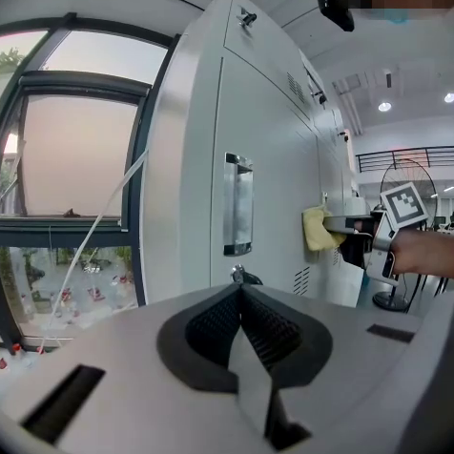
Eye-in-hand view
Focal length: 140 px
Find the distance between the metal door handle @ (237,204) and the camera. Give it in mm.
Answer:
The camera is 154mm from the metal door handle @ (237,204).
